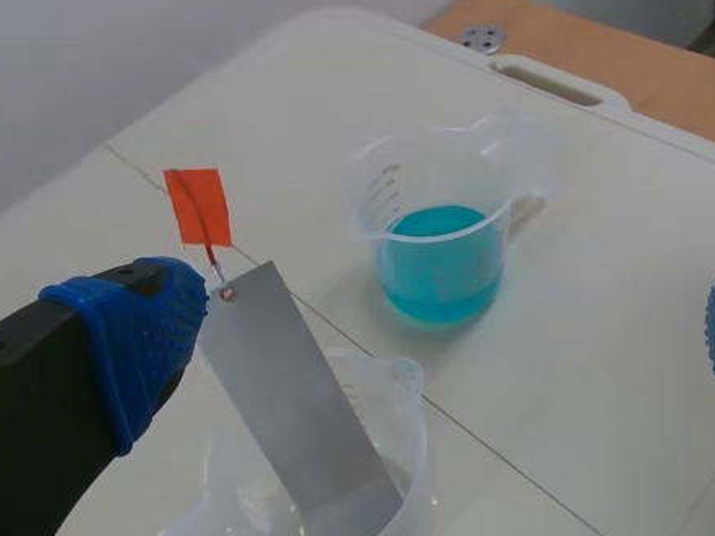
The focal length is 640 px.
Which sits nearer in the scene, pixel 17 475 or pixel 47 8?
pixel 17 475

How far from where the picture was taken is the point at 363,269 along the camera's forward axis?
42.6 centimetres

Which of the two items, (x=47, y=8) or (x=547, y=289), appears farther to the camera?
(x=47, y=8)

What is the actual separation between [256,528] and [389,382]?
0.08 meters

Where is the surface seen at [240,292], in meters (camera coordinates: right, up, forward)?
(-0.049, -0.010, 0.275)

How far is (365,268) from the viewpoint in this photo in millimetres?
427

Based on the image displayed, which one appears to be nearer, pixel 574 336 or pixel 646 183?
pixel 574 336

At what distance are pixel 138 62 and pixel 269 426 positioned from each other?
21.77 inches

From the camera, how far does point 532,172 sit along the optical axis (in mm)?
430

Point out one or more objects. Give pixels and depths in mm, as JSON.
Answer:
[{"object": "plate", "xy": [297, 418], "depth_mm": 289}]

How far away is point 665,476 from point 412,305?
159 millimetres

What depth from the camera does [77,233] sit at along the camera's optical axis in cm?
51.4

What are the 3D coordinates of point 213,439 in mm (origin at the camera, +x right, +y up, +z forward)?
(-61, -73, 275)

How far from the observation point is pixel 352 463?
301mm

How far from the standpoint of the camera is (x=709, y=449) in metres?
0.30

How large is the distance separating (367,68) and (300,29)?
0.355 feet

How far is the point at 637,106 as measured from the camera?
791 mm

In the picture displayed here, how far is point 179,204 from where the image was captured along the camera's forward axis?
0.25 m
